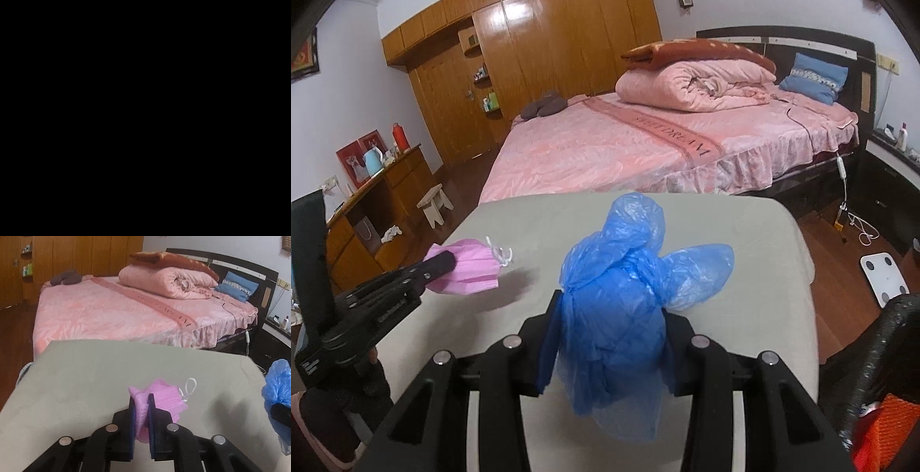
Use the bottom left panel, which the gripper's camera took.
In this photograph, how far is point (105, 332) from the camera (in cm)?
51.7

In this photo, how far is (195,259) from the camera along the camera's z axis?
1.860 m

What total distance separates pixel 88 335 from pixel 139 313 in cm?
29.3

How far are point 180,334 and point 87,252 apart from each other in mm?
2738

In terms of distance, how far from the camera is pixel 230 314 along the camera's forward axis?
3.262ft

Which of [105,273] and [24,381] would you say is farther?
[105,273]

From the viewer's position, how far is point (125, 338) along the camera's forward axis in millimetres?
526

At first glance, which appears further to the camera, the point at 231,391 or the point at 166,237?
the point at 166,237

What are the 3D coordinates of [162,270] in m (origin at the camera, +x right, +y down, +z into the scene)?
(0.115, -0.554, 0.886)

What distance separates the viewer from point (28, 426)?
5.95 inches

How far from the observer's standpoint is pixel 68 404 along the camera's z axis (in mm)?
200

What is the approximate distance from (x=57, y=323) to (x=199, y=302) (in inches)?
37.85

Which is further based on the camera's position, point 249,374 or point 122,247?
point 122,247

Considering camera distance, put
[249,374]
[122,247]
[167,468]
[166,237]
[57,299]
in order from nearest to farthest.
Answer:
[167,468], [249,374], [57,299], [166,237], [122,247]

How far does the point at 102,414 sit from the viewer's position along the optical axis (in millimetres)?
196

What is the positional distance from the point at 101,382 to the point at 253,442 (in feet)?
0.924

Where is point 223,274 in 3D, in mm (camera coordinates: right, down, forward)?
(1020, -1048, 1589)

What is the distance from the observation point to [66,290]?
1032 mm

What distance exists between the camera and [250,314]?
47.05 inches

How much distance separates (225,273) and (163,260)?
1.269 metres

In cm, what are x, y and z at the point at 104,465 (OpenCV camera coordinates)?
(-1.6, 4.6, 4.8)

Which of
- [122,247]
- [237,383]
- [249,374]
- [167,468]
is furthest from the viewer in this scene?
[122,247]

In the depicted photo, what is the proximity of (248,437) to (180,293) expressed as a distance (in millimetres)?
992
